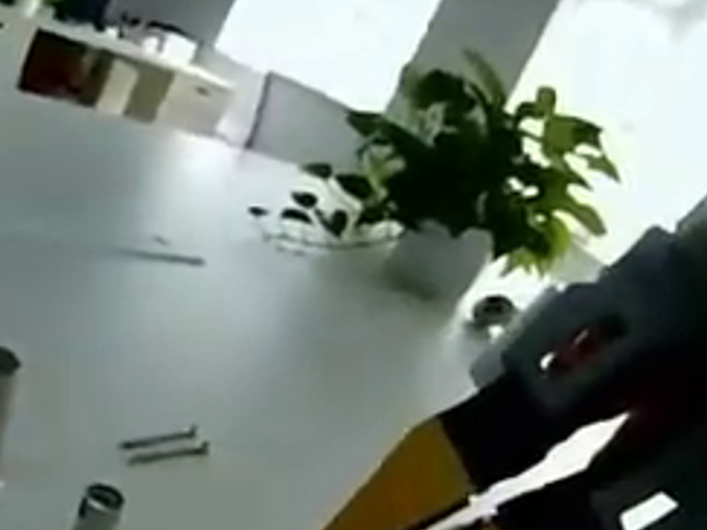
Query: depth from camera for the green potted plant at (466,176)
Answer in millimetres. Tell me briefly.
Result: About 812 millimetres.
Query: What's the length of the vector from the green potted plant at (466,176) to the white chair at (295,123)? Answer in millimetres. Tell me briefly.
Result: Around 1056 millimetres.
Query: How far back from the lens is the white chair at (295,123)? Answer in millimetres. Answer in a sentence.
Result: The white chair at (295,123) sits about 1775 millimetres away.
